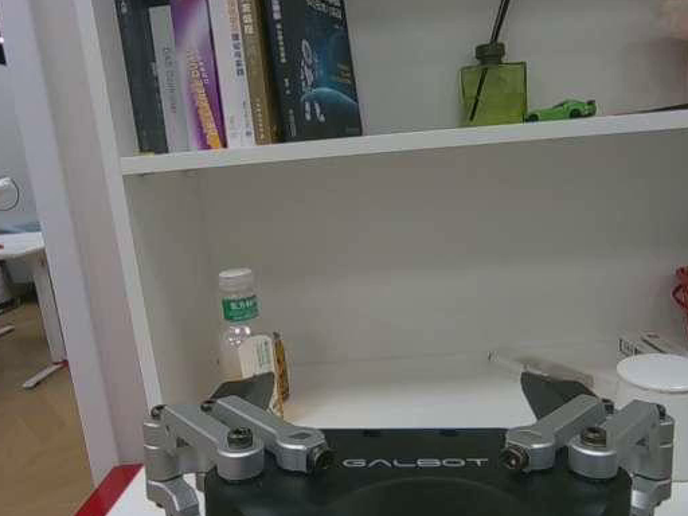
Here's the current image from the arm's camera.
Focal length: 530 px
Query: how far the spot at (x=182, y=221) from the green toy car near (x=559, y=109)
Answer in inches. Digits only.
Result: 19.8
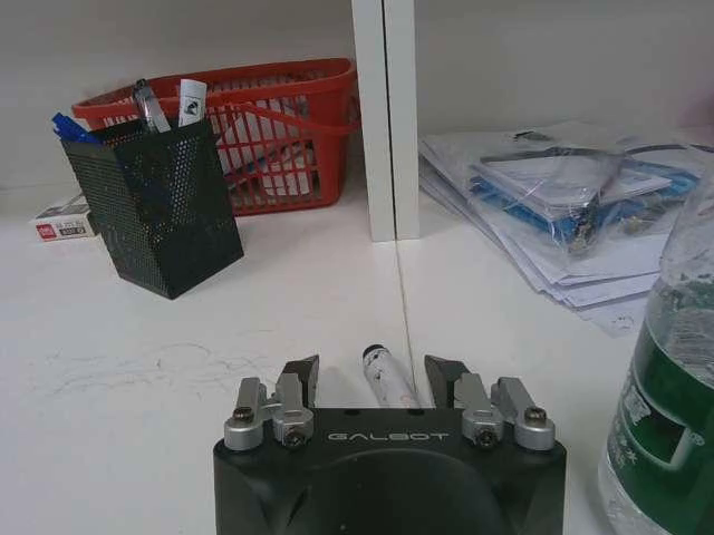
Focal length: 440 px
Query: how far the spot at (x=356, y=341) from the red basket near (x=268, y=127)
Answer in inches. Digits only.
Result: 8.3
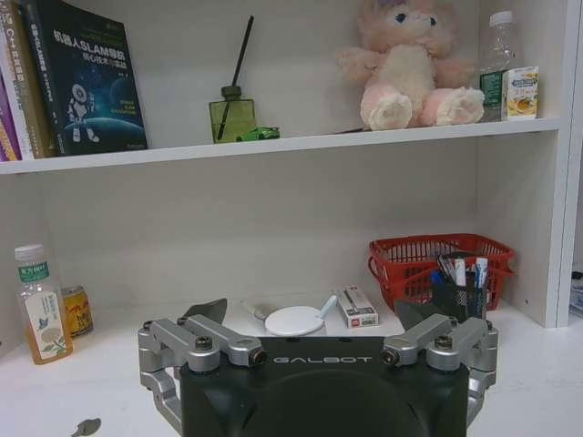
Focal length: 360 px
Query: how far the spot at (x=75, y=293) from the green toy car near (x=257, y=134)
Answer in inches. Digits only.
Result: 18.6
